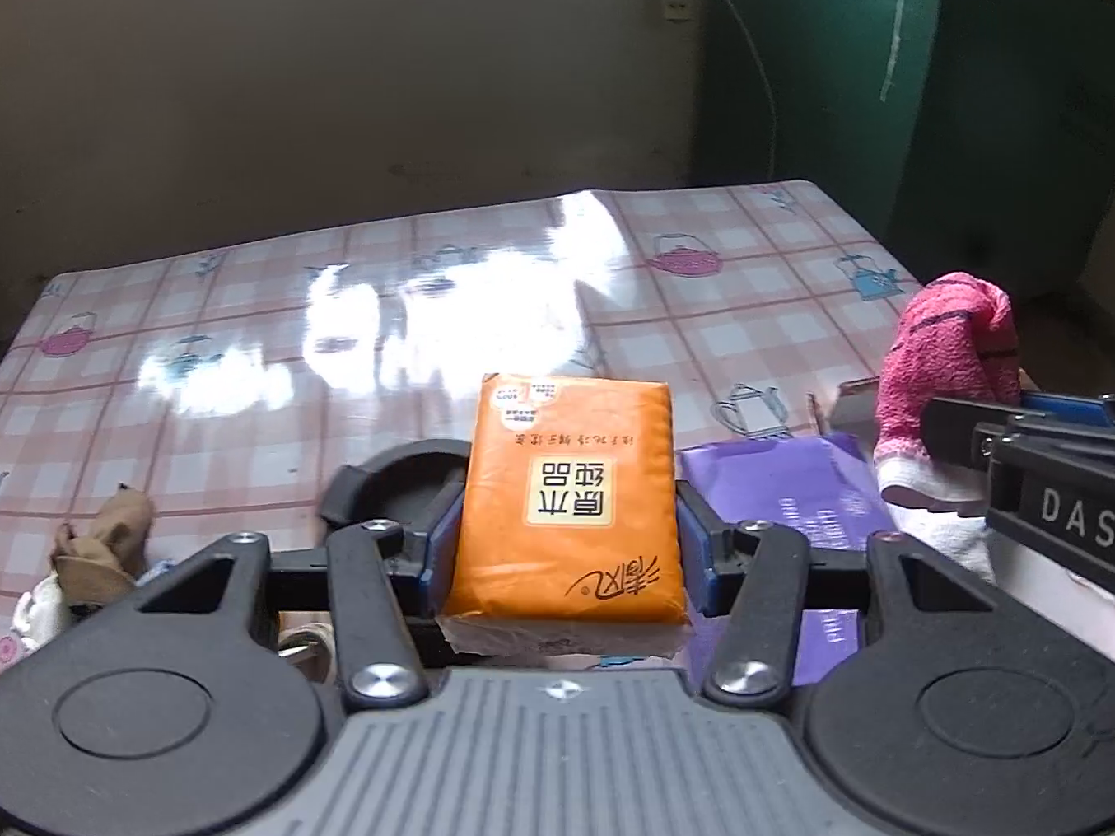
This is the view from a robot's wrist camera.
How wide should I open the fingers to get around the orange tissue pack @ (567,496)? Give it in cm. 4.7 cm
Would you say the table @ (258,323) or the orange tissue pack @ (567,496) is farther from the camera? The table
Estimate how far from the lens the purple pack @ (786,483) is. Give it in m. 0.257 m
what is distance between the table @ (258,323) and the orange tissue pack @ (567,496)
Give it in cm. 40.8 cm
